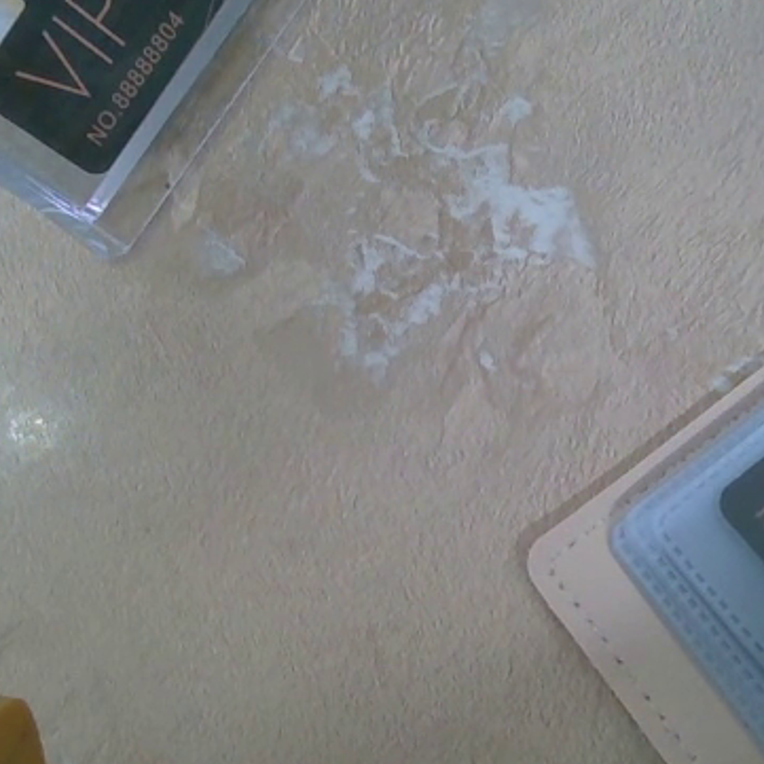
[request] In the frame, is the VIP card near 62,28 left or right of the gripper jaws?
(A) left (B) right
[reply] (A)
[request] Pretend the robot grabs the VIP card near 62,28 and brings it to the card holder near 655,661. Does the gripper carry it left or right in the frame?
(A) right (B) left
[reply] (A)
[request] As seen in the frame, should the card holder near 655,661 be carried up or down to reach the VIP card near 62,28?
(A) up (B) down
[reply] (A)
